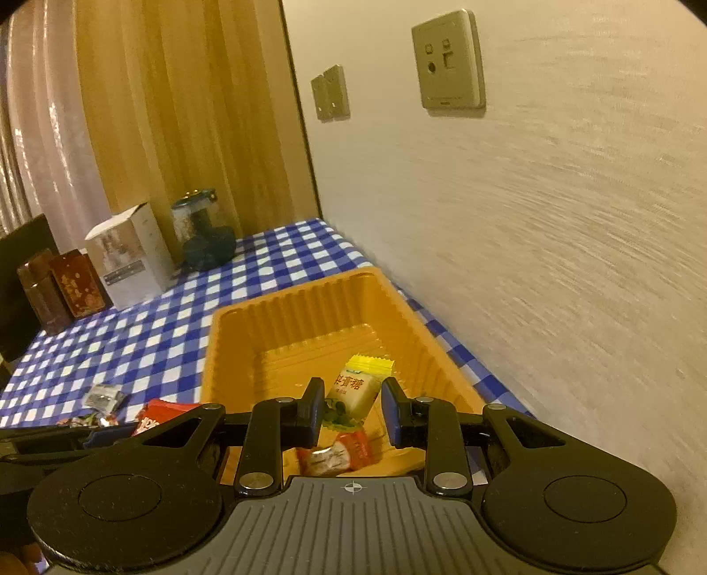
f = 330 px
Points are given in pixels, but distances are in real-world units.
Please give distance of the point at (488, 335) from the point at (508, 368).
4.0 centimeters
Distance from the point at (235, 189) to the point at (75, 367)?
52.9 centimeters
What depth would a depth sensor at the camera report for the point at (75, 367)?
44.8 centimeters
How far from the camera would you say the point at (235, 189) is?
71.8 centimeters
depth of the point at (194, 370)
40.2 centimeters
